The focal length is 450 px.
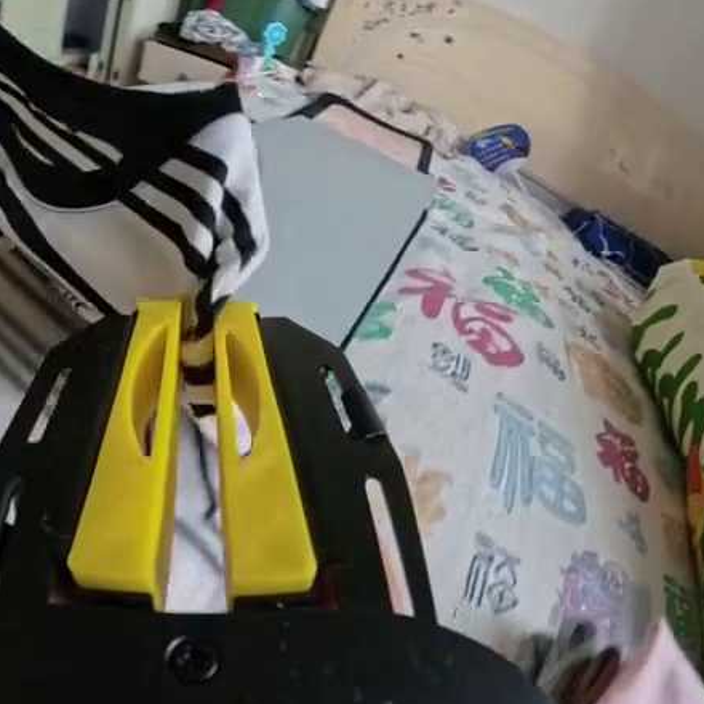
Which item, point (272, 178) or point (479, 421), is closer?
point (479, 421)

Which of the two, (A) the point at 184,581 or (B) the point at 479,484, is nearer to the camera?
(A) the point at 184,581

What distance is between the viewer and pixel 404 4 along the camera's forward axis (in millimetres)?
2414

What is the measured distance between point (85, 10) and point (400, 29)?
8.872 feet

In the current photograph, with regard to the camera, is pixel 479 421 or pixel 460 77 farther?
pixel 460 77

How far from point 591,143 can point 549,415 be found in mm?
2427

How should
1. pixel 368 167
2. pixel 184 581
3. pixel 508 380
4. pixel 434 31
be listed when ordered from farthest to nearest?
pixel 434 31 > pixel 368 167 > pixel 508 380 > pixel 184 581

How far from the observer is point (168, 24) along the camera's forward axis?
7.318 ft

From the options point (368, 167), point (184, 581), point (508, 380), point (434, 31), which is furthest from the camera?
point (434, 31)

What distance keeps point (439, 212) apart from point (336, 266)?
29.33 inches

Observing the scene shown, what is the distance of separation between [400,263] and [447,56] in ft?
7.411

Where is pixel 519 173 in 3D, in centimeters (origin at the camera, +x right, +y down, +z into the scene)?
(107.5, -103.6, 262.8)

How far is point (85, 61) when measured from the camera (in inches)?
113.10

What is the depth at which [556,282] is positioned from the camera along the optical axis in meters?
1.479

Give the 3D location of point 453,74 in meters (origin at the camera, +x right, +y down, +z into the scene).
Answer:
(0.739, -1.669, 2.536)

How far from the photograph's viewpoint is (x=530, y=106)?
2513mm

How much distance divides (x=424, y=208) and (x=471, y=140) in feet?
5.060

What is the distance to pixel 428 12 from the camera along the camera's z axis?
240.7cm

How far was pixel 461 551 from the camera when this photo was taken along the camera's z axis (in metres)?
0.529

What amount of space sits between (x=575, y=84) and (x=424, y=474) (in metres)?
2.824

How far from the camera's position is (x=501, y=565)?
541 mm

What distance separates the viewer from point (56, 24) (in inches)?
96.52

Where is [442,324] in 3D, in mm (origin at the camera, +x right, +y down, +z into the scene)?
(176, -52, 885)
